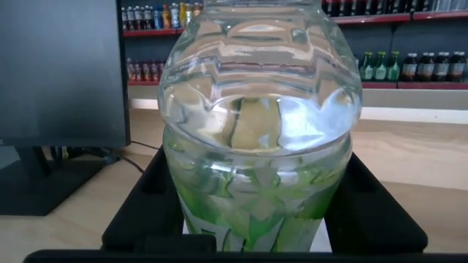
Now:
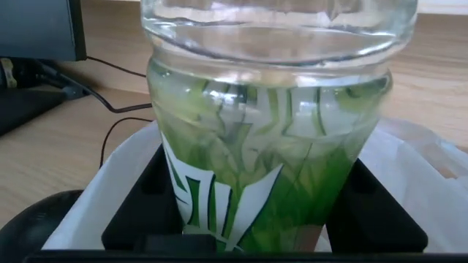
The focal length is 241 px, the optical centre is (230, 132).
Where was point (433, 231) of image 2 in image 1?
[321, 229]
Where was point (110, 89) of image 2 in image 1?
[137, 154]
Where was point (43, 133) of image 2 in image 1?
[96, 191]
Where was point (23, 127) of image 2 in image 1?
[82, 188]
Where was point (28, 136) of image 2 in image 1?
[87, 194]
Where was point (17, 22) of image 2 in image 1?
[93, 127]
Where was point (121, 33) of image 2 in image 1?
[144, 118]
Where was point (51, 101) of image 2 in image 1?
[96, 167]
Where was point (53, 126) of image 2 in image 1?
[101, 185]
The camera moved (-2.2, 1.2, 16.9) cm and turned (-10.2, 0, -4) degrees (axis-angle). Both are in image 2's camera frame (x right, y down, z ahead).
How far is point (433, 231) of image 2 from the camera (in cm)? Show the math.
Same point in image 1: (321, 229)
Lens distortion: small
With the camera's turn undone = (321, 229) rotated by (10.2, 0, 4) degrees = (311, 188)
Shift in x = 311 - 433 = -122 px
Pixels from centre = 311 - 230 = 81 px
Depth = (focal length · move right - pixels from centre · move ahead) / shift = (241 · (-2.2) - 81 · 16.9) / (-122) = (-530.2 - 1368.9) / (-122) = -1899.1 / (-122) = 15.6 cm
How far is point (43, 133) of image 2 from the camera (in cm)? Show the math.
Same point in image 1: (96, 191)
Lens distortion: small
With the camera's turn undone = (96, 191) rotated by (10.2, 0, 4) degrees = (97, 138)
Shift in x = 97 - 43 = 54 px
Pixels from centre = 97 - 230 = -133 px
Depth = (focal length · move right - pixels from centre · move ahead) / shift = (241 · (-2.2) - (-133) · 16.9) / 54 = (-530.2 - (-2247.7)) / 54 = 1717.5 / 54 = 31.8 cm
